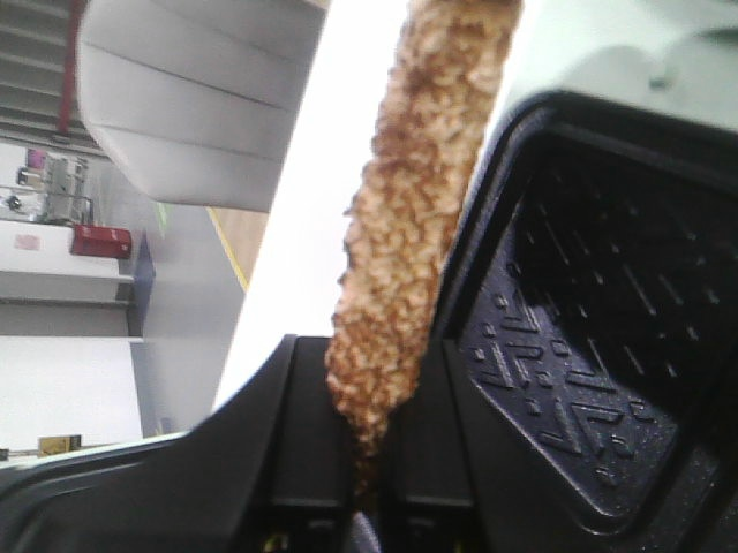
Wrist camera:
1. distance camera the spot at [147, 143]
The camera is separated from the spot at [147, 143] by 1180 mm.
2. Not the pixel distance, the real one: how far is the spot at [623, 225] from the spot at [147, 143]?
distance from the spot at [623, 225] to the spot at [147, 143] is roughly 1157 mm
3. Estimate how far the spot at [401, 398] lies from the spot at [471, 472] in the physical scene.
The actual distance between the spot at [471, 472] and the spot at [401, 398] is close to 17 mm.
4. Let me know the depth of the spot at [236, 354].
The spot at [236, 354] appears at a camera distance of 628 mm.
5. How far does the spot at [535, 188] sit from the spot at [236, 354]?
The straight-line distance between the spot at [236, 354] and the spot at [535, 188] is 484 mm.
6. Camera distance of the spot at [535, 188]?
From the viewpoint of this photo, the spot at [535, 188] is 215 mm away.
